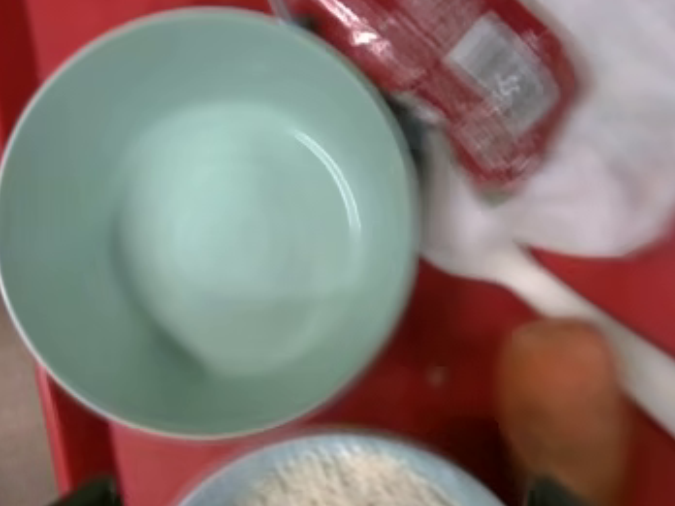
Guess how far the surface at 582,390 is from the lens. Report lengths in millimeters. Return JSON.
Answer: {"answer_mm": 176}
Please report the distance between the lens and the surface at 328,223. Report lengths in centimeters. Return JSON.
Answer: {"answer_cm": 21}
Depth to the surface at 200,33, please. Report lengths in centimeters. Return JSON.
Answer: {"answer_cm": 19}
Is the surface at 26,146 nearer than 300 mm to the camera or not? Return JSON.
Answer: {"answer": true}
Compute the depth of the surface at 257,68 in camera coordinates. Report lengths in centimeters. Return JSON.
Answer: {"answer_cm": 19}
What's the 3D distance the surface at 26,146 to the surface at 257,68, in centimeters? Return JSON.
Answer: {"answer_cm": 7}
